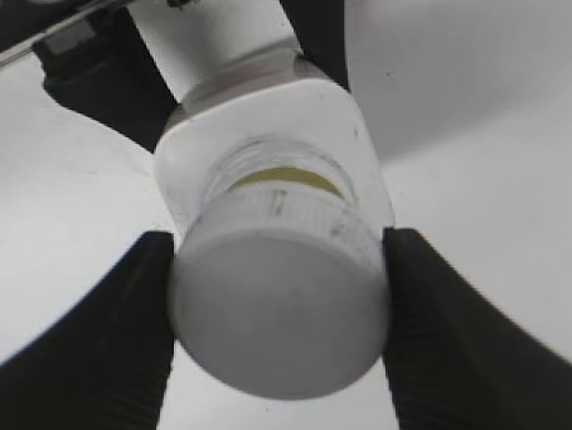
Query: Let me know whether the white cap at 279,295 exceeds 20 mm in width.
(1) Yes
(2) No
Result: 1
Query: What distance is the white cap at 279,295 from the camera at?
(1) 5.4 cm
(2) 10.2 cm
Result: 2
